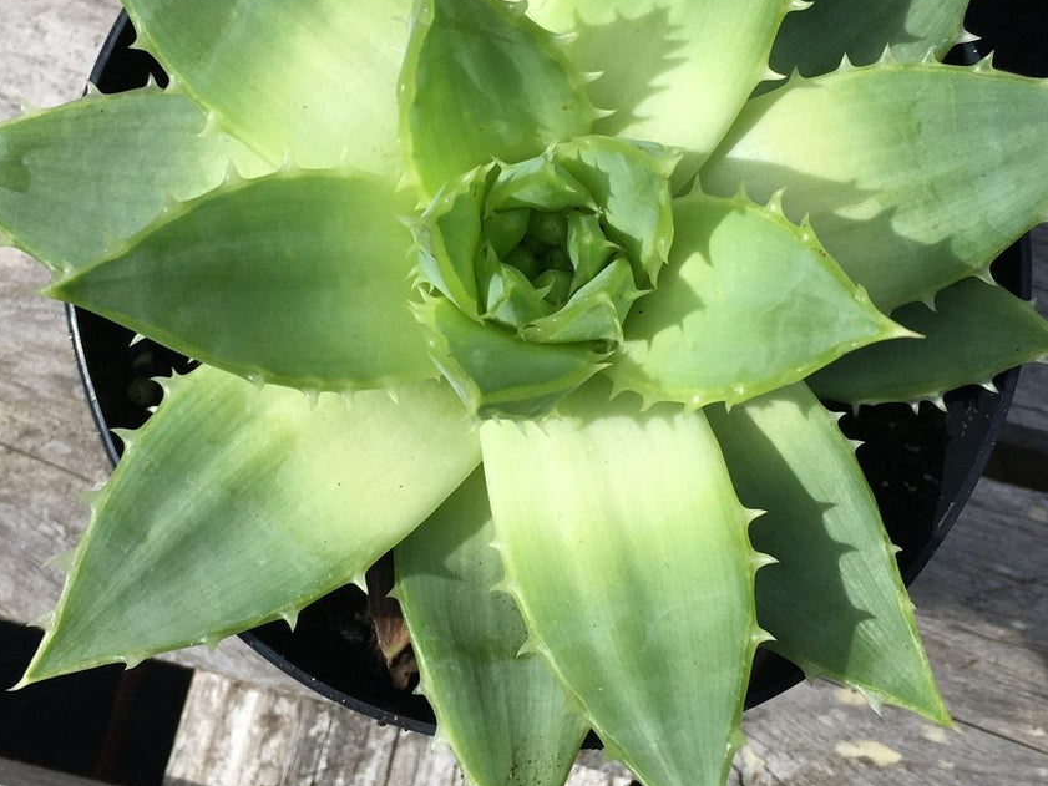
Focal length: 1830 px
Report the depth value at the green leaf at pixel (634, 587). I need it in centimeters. 24.7 centimeters
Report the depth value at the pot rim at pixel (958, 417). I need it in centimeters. 31.9 centimeters
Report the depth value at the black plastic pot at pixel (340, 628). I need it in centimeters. 32.0 centimeters
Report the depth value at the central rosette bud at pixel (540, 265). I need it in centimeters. 25.3 centimeters
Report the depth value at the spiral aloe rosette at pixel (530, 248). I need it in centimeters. 25.3 centimeters
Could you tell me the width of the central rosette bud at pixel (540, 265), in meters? 0.040 meters
